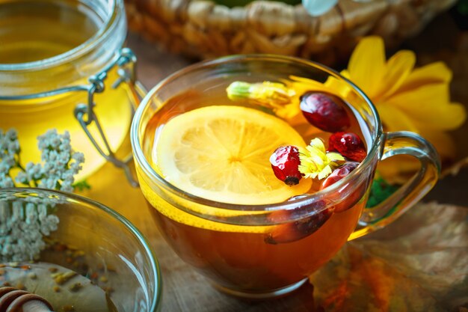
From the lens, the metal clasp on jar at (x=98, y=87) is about 426 mm away.
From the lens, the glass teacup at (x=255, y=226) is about 351 mm away.
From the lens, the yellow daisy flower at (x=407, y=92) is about 457 mm away.
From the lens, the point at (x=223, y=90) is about 412 mm away.
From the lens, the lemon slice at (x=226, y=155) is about 381 mm away.
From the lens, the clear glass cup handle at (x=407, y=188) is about 404 mm away.
